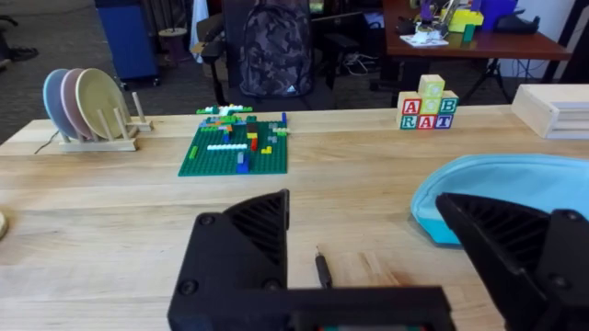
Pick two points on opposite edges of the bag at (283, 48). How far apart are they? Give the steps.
Actual size ≈ 34.2 cm
Edge pixels: (241, 48), (310, 48)
Size in pixels = 310 - 241 = 69 px
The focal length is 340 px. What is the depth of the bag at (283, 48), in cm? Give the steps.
Depth = focal length * actual size / size in pixels = 340 * 34.2 / 69 = 168.5 cm
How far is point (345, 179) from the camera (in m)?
0.48
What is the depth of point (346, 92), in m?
2.98
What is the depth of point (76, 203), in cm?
45.1
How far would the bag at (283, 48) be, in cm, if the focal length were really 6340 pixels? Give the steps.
Depth = focal length * actual size / size in pixels = 6340 * 34.2 / 69 = 3142.4 cm
